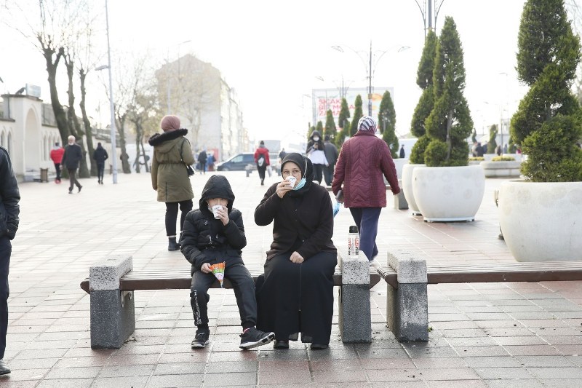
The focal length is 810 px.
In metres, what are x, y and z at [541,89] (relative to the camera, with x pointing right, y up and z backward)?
(2.77, 1.16, -8.94)

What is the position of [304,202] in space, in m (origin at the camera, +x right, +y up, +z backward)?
(0.10, -0.06, -5.82)

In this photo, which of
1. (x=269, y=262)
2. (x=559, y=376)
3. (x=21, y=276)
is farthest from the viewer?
(x=21, y=276)

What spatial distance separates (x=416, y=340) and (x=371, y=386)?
1077 mm

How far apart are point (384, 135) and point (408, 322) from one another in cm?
2746

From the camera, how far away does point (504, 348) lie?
5.51 metres

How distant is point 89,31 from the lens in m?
41.5

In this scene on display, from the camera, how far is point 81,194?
26984 millimetres

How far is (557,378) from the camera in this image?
15.7 feet

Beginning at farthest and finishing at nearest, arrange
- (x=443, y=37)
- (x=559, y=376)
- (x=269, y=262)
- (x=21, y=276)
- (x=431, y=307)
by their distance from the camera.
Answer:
(x=443, y=37) → (x=21, y=276) → (x=431, y=307) → (x=269, y=262) → (x=559, y=376)

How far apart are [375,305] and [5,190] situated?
11.0 feet

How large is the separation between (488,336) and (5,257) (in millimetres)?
3373

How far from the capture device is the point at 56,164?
3800cm

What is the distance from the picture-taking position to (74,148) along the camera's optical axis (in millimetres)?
27562

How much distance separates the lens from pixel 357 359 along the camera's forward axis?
5332 mm

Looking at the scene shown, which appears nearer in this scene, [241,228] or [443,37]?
[241,228]

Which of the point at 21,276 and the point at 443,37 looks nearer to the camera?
the point at 21,276

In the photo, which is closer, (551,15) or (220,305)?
(220,305)

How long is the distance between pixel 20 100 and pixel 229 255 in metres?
37.9

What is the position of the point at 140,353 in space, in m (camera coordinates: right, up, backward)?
(-1.04, -1.10, -5.59)

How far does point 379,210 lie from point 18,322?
3.82m

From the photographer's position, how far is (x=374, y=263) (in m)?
7.78

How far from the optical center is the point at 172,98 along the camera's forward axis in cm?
7406
